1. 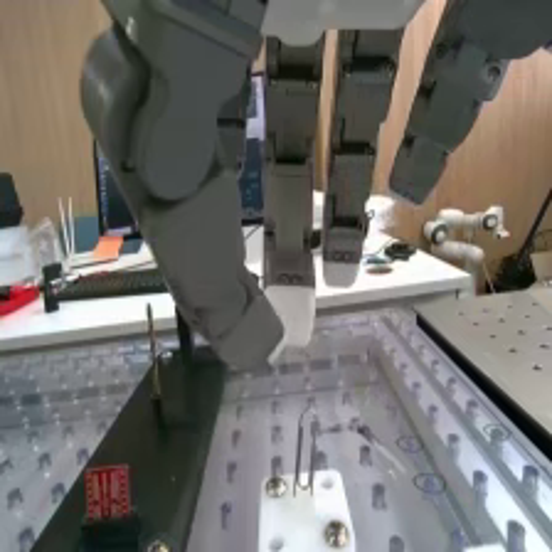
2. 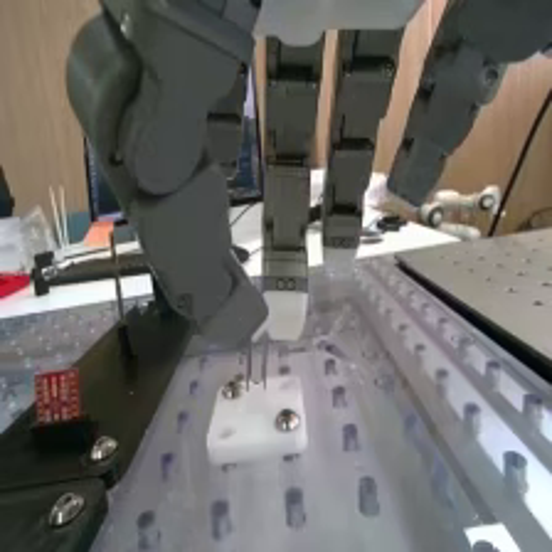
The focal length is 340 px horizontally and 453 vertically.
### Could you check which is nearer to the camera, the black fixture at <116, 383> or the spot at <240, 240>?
the black fixture at <116, 383>

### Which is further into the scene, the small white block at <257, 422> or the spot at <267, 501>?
the small white block at <257, 422>

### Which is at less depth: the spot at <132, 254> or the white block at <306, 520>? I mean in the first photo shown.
the white block at <306, 520>

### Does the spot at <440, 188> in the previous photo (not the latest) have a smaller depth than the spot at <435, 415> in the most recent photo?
no

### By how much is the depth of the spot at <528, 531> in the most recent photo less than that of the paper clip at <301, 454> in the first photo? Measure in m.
0.10 m

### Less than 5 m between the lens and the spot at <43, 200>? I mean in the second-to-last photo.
yes

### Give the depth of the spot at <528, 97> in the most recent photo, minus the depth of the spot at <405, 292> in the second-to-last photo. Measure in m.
1.87 m

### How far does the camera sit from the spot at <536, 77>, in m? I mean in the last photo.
roughly 2.51 m

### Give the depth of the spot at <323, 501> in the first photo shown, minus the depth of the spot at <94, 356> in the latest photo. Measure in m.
-0.06 m

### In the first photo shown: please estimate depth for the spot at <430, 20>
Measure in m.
roughly 2.35 m

